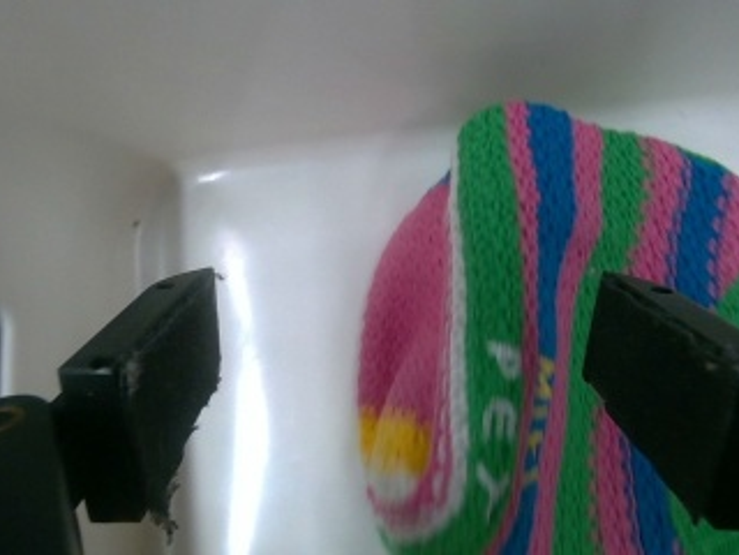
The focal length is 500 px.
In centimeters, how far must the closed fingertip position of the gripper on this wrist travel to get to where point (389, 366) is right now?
5.1

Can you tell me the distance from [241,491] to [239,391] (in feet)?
0.106

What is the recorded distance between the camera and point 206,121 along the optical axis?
0.541 feet

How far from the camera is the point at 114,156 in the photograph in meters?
0.160

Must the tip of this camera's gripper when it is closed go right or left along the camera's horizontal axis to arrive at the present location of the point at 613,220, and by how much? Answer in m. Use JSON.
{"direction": "right", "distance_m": 0.063}

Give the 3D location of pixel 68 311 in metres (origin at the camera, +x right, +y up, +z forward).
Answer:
(-0.091, -0.010, 0.147)

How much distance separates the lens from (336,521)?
163 millimetres

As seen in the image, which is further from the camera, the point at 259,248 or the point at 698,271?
the point at 259,248

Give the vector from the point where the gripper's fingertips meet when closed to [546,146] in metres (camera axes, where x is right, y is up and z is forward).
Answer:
(0.042, 0.041, 0.023)

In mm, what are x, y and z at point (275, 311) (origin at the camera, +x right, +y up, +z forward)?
(-33, -12, 174)

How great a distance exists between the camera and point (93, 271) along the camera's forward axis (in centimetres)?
15.9

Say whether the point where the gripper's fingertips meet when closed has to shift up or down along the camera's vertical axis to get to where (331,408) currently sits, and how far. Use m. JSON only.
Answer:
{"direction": "down", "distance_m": 0.037}

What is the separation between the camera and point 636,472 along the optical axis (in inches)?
5.60

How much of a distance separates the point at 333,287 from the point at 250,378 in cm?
4.2

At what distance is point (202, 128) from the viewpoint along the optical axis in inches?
6.59

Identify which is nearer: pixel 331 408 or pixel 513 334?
pixel 513 334

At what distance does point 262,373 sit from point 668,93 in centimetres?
17.1

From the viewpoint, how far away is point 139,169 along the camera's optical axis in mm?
171

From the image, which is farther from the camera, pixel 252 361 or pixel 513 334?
pixel 252 361

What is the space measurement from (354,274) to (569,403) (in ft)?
0.259

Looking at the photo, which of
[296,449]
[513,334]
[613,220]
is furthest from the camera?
[296,449]

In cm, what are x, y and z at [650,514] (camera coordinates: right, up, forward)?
(7.8, -6.6, 14.2)

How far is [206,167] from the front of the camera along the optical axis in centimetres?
18.1

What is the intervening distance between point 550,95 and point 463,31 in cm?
4.7

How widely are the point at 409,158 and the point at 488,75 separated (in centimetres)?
3.8

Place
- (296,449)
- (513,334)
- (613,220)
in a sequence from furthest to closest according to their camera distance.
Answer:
(296,449) → (613,220) → (513,334)

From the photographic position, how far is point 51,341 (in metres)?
0.140
